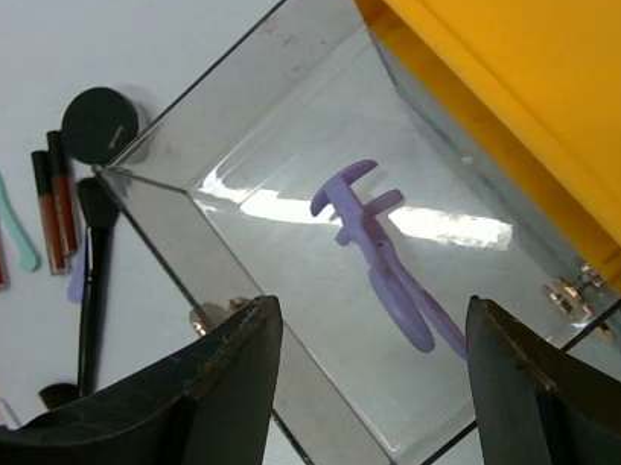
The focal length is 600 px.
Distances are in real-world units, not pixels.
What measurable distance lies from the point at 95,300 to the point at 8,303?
0.086 metres

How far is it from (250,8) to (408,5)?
309 millimetres

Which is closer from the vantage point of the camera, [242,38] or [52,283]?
[242,38]

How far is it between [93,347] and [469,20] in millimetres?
389

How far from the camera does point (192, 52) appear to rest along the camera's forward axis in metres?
0.487

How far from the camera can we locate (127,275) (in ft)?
1.575

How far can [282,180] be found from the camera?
45.2cm

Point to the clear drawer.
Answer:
(218, 67)

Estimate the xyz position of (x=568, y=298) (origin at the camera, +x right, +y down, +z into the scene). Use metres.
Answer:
(0.171, 0.044, 0.384)

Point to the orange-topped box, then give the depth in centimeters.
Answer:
(605, 28), 17.8 centimeters

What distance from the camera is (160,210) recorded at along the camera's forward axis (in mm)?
250

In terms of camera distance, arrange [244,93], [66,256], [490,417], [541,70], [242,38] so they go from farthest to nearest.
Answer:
[66,256] > [244,93] > [242,38] > [541,70] > [490,417]

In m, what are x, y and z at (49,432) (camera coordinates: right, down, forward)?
(-0.028, 0.022, 0.067)

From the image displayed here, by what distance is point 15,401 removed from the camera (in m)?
0.494

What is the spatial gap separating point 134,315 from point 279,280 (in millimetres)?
119

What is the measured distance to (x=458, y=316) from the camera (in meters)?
0.403

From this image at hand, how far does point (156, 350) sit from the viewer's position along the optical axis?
0.466 m

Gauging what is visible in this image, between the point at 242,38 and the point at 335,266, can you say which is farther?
the point at 335,266

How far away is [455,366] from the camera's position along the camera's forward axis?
40.0 centimetres

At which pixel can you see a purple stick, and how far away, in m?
[382,249], 0.423 m
